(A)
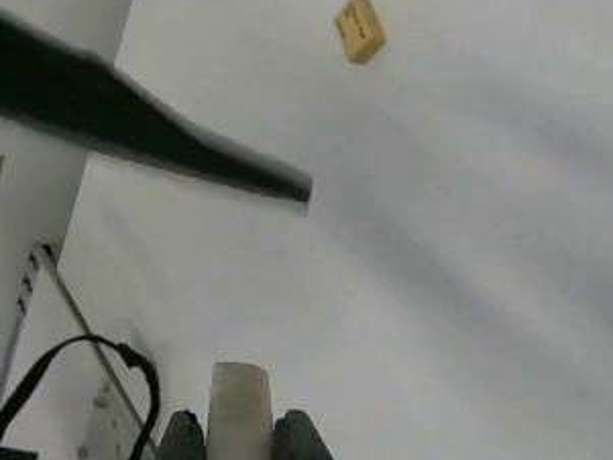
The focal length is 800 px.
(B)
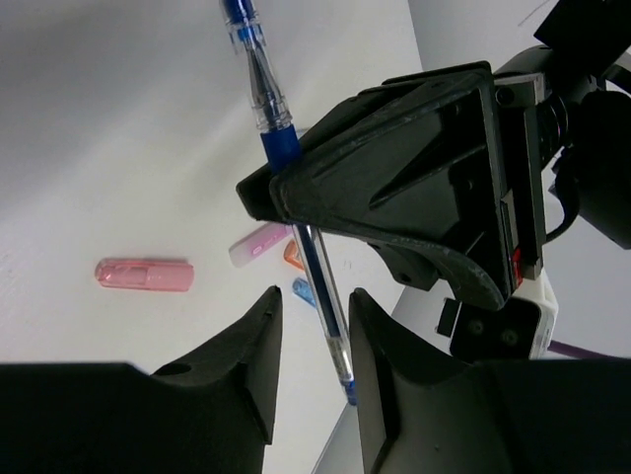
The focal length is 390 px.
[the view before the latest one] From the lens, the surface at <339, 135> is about 49.7 cm away.
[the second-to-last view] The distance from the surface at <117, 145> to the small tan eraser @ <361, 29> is 33.6 cm.
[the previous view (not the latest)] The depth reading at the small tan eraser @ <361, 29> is 47.4 cm.
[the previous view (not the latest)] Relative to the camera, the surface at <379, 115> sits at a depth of 47.1 cm.
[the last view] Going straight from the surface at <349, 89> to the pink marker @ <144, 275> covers 35.4 cm.
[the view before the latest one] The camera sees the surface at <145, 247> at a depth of 68.2 cm.
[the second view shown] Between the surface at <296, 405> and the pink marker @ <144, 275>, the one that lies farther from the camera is the surface at <296, 405>.
